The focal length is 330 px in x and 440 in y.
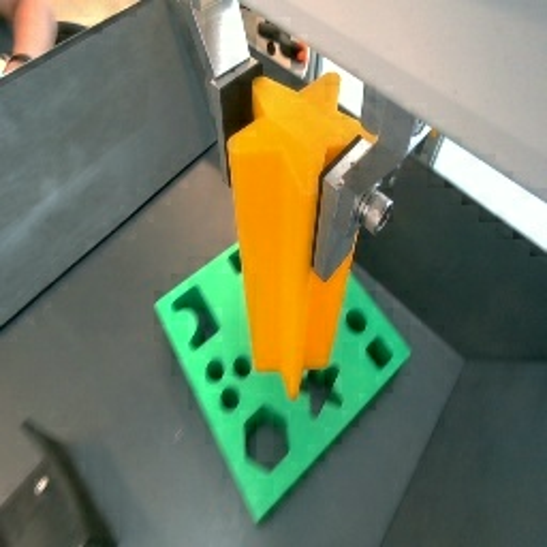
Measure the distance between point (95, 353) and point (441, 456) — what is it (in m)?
0.45

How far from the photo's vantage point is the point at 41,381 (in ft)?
1.43

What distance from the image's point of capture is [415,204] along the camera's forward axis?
0.41 meters

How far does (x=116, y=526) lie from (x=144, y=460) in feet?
0.18

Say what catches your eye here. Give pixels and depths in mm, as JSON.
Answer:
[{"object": "green board", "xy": [210, 342], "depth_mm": 406}]

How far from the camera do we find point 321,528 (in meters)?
0.37

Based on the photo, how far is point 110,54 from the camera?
53.5cm

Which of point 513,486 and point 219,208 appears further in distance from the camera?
point 219,208

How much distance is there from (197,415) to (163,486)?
0.228ft

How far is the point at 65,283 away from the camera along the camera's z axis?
499 mm

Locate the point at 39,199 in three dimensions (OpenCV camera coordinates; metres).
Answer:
(-0.335, -0.081, 0.485)

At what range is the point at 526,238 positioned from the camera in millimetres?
339

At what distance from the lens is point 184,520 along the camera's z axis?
0.37 meters

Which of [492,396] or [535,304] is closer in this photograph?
[535,304]

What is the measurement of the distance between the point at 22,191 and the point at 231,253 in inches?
12.24

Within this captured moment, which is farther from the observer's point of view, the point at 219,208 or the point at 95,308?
the point at 219,208

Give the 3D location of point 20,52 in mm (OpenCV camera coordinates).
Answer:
(-575, -386, 770)

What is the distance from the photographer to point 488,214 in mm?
354
